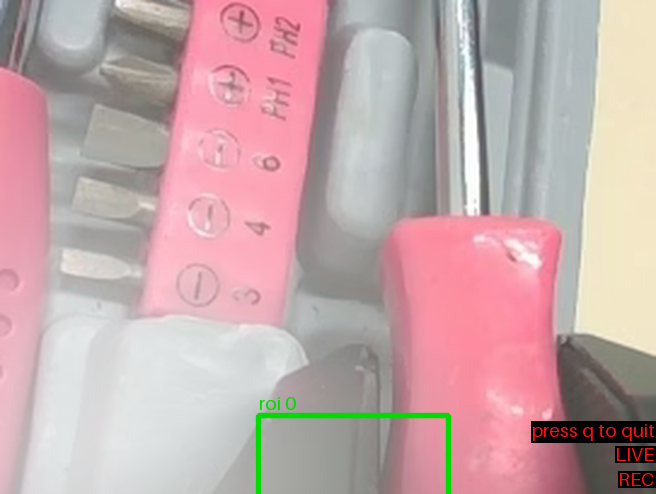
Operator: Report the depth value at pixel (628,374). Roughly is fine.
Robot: ~0.08 metres
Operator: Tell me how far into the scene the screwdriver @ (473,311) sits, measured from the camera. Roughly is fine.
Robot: ~0.09 metres
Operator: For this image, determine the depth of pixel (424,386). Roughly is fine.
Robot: ~0.09 metres
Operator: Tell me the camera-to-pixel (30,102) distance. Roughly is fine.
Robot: ~0.10 metres
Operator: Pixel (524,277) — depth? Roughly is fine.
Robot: ~0.09 metres
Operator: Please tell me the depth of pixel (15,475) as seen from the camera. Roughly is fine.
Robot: ~0.10 metres
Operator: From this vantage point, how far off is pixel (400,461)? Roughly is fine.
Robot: ~0.08 metres
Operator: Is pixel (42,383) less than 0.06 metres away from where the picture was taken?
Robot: no
